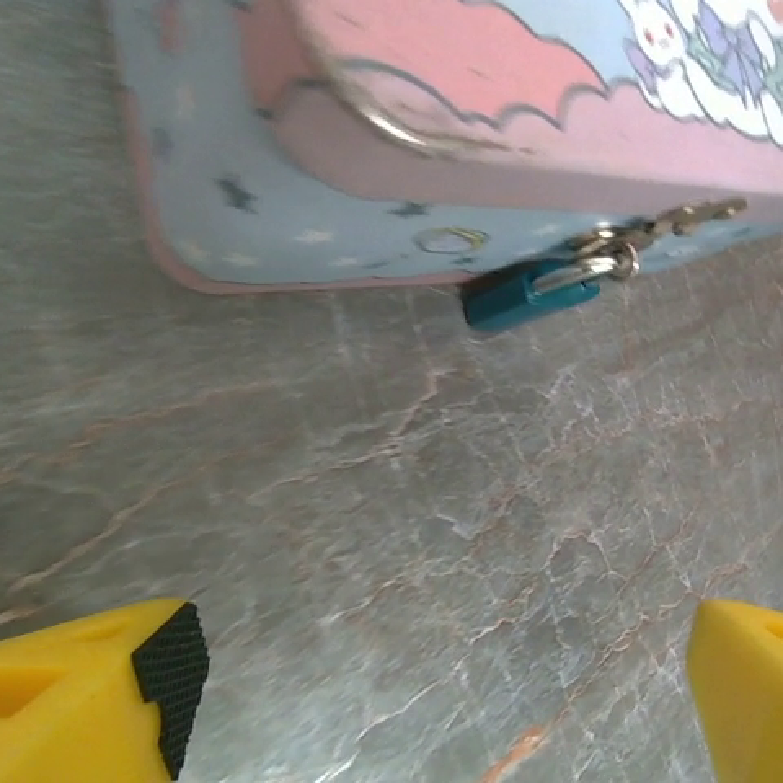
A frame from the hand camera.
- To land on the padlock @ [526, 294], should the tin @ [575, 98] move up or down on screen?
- down
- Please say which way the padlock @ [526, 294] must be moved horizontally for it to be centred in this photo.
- left
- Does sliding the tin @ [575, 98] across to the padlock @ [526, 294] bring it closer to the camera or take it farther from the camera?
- farther
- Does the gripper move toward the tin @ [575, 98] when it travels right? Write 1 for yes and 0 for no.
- 1
